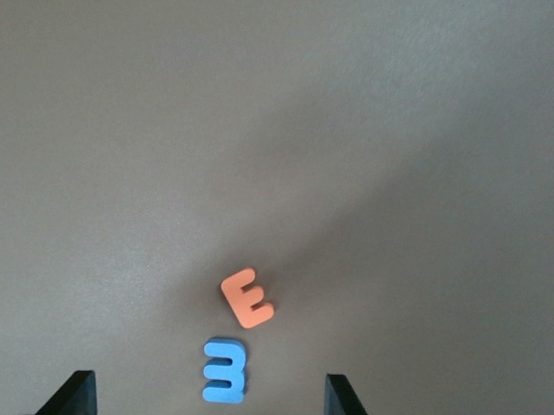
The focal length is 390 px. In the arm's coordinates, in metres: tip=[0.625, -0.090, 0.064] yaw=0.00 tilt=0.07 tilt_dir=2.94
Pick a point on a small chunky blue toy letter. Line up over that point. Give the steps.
Small chunky blue toy letter: pixel (224, 371)
Spot straight below the gripper: (225, 344)
Error right in the image ≈ -0.001 m
Error up in the image ≈ -0.016 m
Image right, in the arm's axes = (cos(yaw), sin(yaw)) = (cos(0.00), sin(0.00)) = (1.000, 0.000)
Image up, in the arm's axes = (-sin(yaw), cos(yaw)) = (0.000, 1.000)
Move = error right × image right + error up × image up = -0.001 × (1.000, 0.000) + (-0.016) × (0.000, 1.000) = (-0.001, -0.016) m
Target = tip + move = (0.625, -0.090) + (-0.001, -0.016) = (0.624, -0.106) m
Length of the move = √((-0.001)² + (-0.016)²) = 0.016 m
Lined up already (within 0.02 m)? 0.016 < 0.02, so yes
